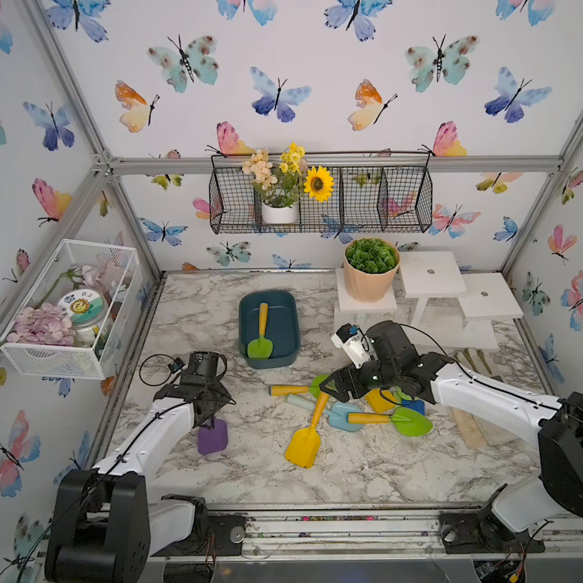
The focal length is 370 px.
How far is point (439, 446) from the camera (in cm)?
87.4
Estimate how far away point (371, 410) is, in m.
0.921
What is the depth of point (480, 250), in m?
1.197
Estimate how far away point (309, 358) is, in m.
1.028
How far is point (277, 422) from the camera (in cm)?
91.1
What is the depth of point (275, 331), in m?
1.061
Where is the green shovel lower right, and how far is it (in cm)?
(409, 420), 88.9 cm
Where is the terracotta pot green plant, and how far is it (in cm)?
(370, 264), 85.6 cm
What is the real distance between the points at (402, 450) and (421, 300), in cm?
38.5
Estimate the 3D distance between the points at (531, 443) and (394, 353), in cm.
25.2
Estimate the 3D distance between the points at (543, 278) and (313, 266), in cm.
71.6
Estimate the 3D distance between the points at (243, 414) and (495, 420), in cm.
60.0
